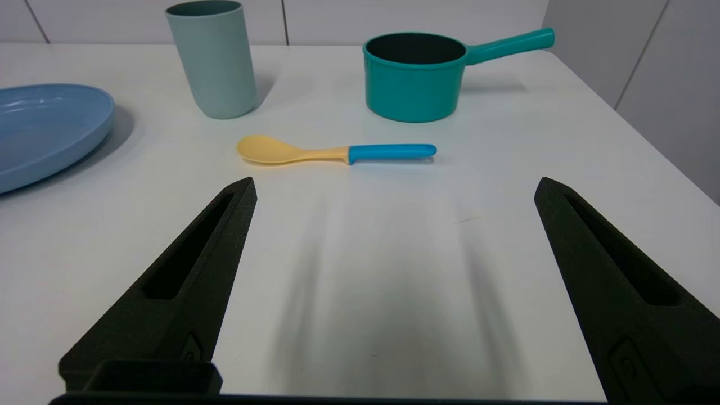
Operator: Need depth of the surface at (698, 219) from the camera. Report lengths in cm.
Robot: 28.2 centimetres.
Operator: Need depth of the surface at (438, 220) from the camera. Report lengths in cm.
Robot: 28.6 centimetres.
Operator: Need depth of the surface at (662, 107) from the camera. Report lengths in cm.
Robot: 52.8 centimetres.
